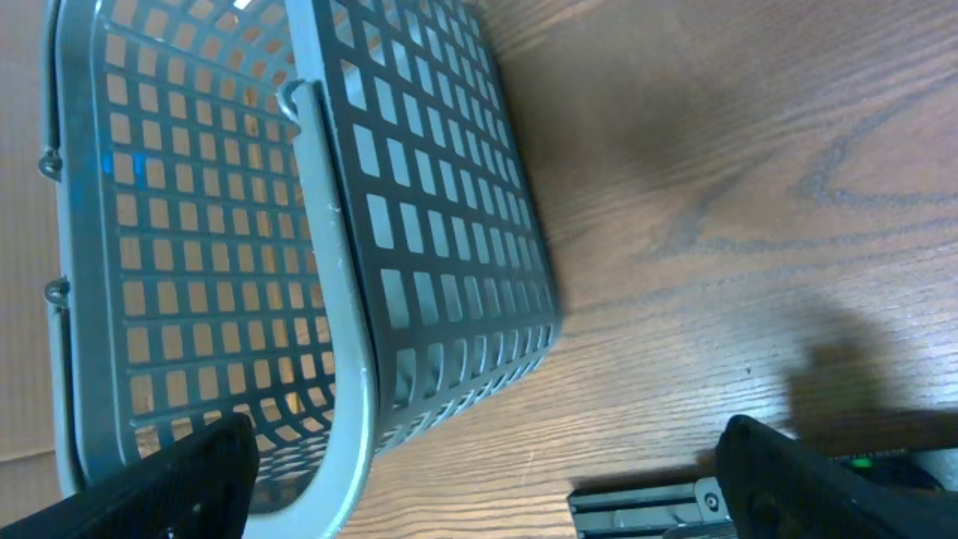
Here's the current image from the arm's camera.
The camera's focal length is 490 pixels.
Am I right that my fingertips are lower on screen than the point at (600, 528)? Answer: no
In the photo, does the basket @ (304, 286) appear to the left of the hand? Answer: yes
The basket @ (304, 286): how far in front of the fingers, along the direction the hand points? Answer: 31.0 cm
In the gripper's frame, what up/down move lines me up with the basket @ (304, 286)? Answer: down 13.1 cm
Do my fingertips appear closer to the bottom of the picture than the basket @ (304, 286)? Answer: yes
